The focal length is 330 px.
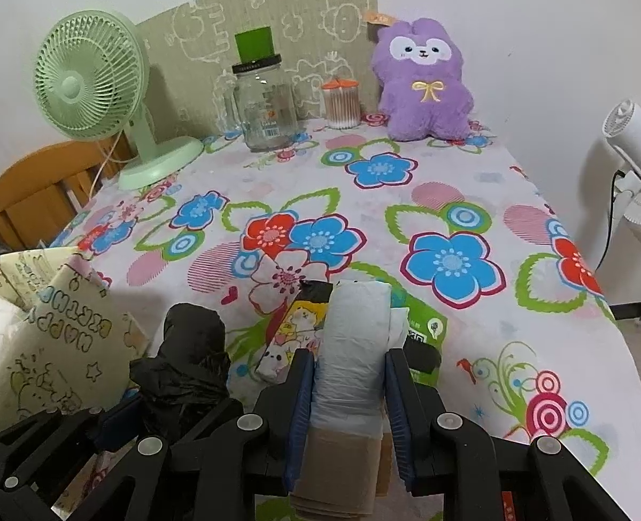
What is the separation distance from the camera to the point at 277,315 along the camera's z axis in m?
0.231

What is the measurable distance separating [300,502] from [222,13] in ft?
2.137

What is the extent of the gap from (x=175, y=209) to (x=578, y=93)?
2.391ft

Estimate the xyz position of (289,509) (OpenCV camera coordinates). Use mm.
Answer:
(-19, 125, 131)

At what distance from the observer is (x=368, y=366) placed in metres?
0.112

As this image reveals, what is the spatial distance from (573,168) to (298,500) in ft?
2.506

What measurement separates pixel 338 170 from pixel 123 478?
37.2 centimetres

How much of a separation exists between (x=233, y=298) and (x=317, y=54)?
0.456 meters

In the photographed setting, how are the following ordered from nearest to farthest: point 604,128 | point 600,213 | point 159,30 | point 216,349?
point 216,349 < point 604,128 < point 159,30 < point 600,213

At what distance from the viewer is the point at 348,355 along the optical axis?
0.115m

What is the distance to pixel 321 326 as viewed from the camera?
0.613 ft

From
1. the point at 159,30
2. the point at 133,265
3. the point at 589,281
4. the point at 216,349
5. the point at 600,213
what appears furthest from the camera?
the point at 600,213

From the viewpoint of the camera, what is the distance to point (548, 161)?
54.3cm

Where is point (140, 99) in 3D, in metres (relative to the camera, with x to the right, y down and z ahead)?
(-0.266, -0.235, 0.386)

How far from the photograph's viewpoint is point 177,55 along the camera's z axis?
1.629 ft

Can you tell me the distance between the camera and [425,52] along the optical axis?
1.258 feet

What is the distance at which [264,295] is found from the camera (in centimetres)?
24.7

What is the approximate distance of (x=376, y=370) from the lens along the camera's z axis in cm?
11.1

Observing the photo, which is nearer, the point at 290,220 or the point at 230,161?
the point at 290,220

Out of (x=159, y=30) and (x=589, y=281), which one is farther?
(x=159, y=30)

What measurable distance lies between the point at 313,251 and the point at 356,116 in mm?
319

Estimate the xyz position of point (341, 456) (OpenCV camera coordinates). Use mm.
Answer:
(6, 69, 102)

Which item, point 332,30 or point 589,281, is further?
point 332,30
